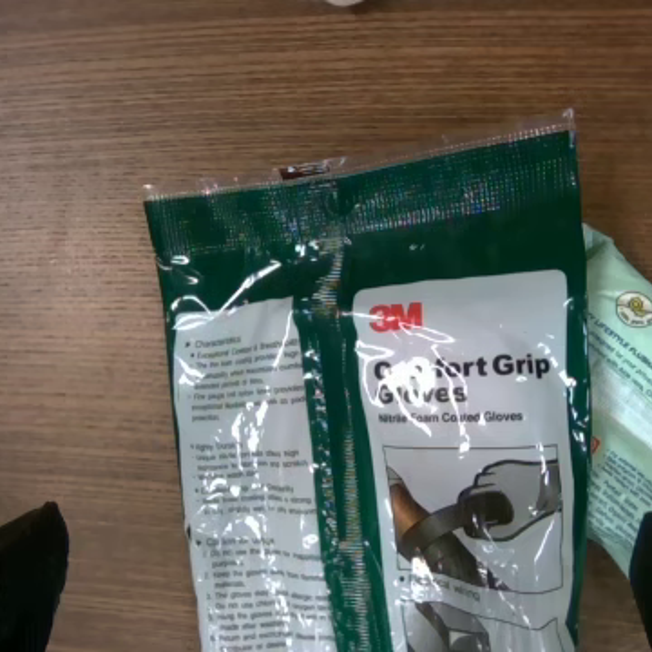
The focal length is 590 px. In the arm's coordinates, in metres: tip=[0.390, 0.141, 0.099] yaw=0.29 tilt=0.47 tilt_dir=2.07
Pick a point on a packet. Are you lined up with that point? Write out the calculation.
Packet: pixel (373, 283)
Spot straight below the gripper: (377, 450)
Offset right in the picture ~ -0.001 m
Offset up in the picture ~ 0.049 m
Picture right, in the arm's axes = (cos(yaw), sin(yaw)) = (cos(0.29), sin(0.29)) = (0.958, 0.286)
Picture up, in the arm's axes = (-sin(yaw), cos(yaw)) = (-0.286, 0.958)
Move = offset right * picture right + offset up * picture up = -0.001 * (0.958, 0.286) + 0.049 * (-0.286, 0.958) = (-0.015, 0.047) m
Target = tip + move = (0.390, 0.141) + (-0.015, 0.047) = (0.375, 0.188) m
Length of the move = sqrt((-0.015)**2 + 0.047**2) = 0.049 m
Lined up (within 0.02 m)? 0.049 >= 0.02, so no
